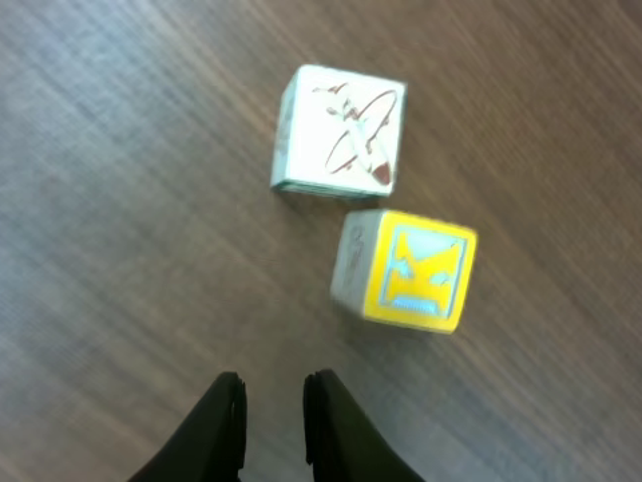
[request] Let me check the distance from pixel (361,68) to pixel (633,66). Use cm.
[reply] ~10.8 cm.
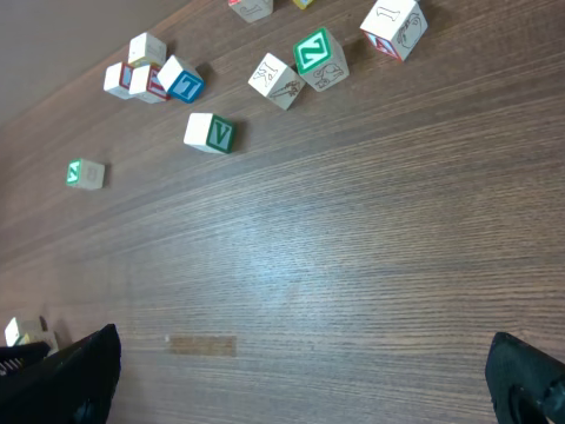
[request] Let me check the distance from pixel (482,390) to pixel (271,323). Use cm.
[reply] ~15.4 cm.
